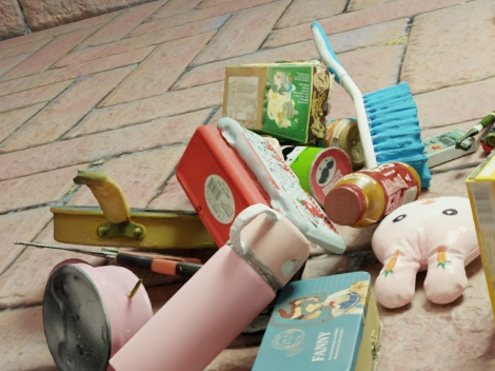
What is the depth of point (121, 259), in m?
0.95
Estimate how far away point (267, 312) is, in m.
0.95
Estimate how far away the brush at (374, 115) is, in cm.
120.8
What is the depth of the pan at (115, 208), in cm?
102.8
